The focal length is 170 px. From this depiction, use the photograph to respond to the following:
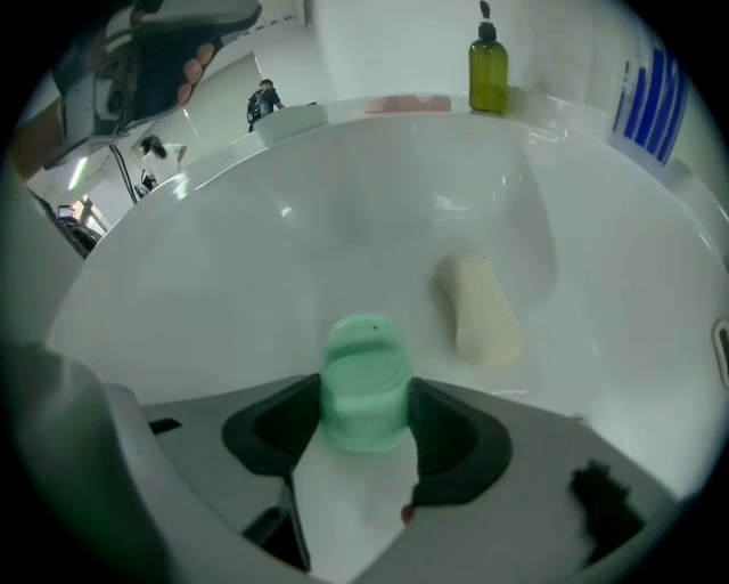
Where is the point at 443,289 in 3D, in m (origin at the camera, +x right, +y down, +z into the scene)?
(0.067, -0.004, 0.143)

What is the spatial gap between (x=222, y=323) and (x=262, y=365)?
60 millimetres

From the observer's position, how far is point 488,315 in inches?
4.01

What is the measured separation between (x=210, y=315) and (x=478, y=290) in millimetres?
235

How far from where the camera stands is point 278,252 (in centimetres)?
17.0

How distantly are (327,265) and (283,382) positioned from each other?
118 mm

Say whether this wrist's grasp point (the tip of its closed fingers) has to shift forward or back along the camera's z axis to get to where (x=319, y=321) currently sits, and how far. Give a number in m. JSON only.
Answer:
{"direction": "forward", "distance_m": 0.041}

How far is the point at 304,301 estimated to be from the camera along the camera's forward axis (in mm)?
156

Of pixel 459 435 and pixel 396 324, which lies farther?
pixel 396 324

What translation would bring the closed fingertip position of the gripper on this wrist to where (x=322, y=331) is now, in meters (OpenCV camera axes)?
(-0.032, -0.021, 0.037)

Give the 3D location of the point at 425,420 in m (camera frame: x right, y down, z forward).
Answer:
(0.029, 0.063, 0.071)

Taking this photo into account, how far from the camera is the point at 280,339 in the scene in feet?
0.48

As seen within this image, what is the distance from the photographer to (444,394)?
0.223 ft

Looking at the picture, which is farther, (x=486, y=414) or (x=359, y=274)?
(x=359, y=274)

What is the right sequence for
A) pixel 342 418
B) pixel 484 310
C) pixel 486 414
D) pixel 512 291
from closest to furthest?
pixel 486 414, pixel 342 418, pixel 484 310, pixel 512 291

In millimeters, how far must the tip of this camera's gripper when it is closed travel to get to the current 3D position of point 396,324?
53

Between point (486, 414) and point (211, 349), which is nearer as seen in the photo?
point (486, 414)

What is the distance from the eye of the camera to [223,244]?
0.16m

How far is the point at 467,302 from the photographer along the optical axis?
0.11 meters

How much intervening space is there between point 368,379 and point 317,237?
0.464 ft

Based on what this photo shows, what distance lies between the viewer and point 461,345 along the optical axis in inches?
4.19

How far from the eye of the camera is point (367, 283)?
0.16 meters

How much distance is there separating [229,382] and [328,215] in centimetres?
18.3

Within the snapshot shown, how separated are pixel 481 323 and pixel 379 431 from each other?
9.2 cm

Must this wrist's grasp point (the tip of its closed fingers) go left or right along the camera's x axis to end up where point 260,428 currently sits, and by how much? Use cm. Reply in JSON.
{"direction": "left", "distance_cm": 3.1}

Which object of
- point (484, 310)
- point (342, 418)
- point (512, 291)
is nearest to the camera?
point (342, 418)

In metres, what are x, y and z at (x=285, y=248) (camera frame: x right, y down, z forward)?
(-0.088, -0.049, 0.170)
